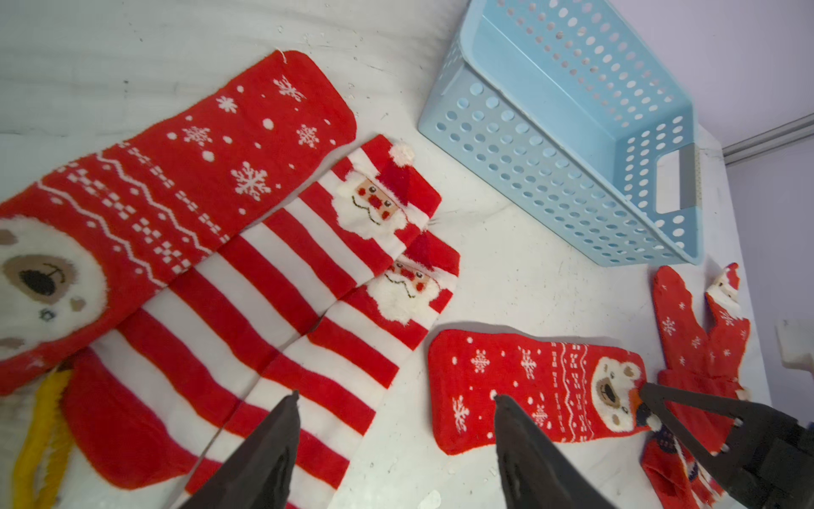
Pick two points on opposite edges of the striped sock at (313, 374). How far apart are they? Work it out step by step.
Real size ≈ 7.2 cm
Edges: (280, 355), (375, 411)
Size in pixels = √((375 − 280)² + (411 − 355)²) = 110 px
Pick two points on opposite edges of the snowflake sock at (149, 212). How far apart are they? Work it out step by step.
Real size ≈ 7.8 cm
Edges: (109, 148), (186, 269)
Size in pixels = √((186 − 109)² + (269 − 148)²) = 143 px
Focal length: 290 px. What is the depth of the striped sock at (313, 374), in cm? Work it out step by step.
Depth = focal length × real size / size in pixels = 290 × 7.2 / 110 = 19.0 cm
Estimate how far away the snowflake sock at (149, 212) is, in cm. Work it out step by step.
Depth = focal length × real size / size in pixels = 290 × 7.8 / 143 = 15.8 cm
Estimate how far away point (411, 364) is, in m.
0.214
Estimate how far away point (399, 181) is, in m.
0.231
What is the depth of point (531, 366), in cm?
25.2
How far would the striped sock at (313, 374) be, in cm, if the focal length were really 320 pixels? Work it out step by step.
Depth = focal length × real size / size in pixels = 320 × 7.2 / 110 = 20.9 cm
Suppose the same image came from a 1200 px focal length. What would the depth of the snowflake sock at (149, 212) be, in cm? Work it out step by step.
Depth = focal length × real size / size in pixels = 1200 × 7.8 / 143 = 65.5 cm
